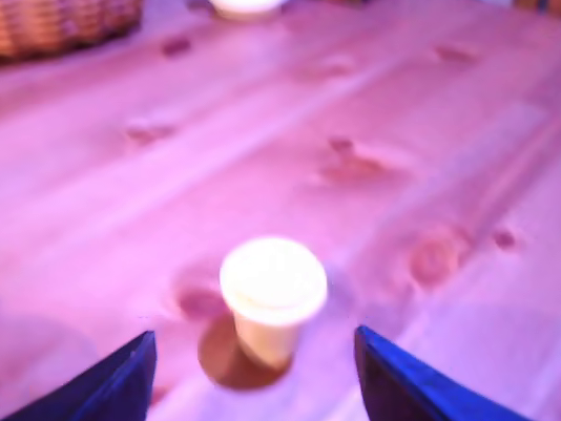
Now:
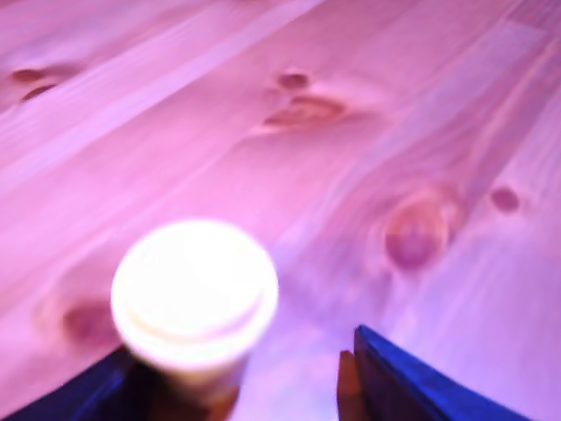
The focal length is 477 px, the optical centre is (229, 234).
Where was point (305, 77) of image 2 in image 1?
[350, 141]
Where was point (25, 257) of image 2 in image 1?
[148, 258]
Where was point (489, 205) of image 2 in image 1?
[491, 242]
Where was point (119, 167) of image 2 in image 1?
[211, 201]
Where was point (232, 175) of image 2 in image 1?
[294, 211]
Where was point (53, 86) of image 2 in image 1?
[157, 141]
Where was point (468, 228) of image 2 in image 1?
[473, 258]
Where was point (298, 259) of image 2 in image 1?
[344, 271]
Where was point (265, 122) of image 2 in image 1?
[319, 173]
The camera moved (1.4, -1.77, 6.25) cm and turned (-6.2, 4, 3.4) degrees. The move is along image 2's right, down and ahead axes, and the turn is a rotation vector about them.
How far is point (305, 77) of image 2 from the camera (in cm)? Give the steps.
Match in image 1: (350, 141)
Lens distortion: small
Corrected for the turn = (350, 141) rotated by (6.2, -4, -3.4) degrees = (311, 82)
Parallax in x = 311 - 305 = 6 px, too small to triangulate
Estimated depth ≈ 23.3 cm
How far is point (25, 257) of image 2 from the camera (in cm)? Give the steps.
Match in image 1: (148, 258)
Lens distortion: small
Corrected for the turn = (148, 258) rotated by (6.2, -4, -3.4) degrees = (113, 212)
Parallax in x = 113 - 25 = 88 px
Pixels from centre = 113 - 229 = -116 px
Depth = (focal length · move right - pixels from centre · move ahead) / parallax = (477 · 1.4 - (-116) · 6.25) / 88 = (667.8 - (-725)) / 88 = 1392.8 / 88 = 15.8 cm
